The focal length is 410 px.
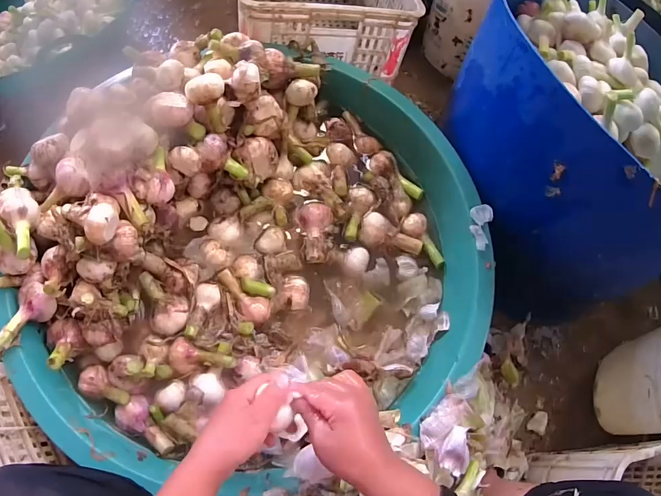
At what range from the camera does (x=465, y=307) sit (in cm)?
58.3

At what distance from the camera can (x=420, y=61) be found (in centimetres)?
107.9

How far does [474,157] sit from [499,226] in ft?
0.413

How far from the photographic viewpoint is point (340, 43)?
77.6cm

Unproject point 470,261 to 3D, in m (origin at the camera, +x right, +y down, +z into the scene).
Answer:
(0.214, 0.022, 0.601)

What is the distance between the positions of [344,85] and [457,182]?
27.0 centimetres

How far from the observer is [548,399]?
2.472 feet

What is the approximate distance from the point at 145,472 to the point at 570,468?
2.128 feet

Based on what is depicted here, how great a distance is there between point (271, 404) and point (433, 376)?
0.929 ft

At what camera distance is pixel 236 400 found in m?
0.363

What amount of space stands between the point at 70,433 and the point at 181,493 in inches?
8.92

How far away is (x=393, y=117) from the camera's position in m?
0.695

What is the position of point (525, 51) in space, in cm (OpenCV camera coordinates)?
(26.4, -24.2, 44.8)

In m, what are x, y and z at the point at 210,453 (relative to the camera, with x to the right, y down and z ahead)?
(-0.092, 0.172, 0.303)

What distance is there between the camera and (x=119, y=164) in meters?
0.439

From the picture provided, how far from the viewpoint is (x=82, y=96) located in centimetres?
50.9

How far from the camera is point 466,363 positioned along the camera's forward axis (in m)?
0.532
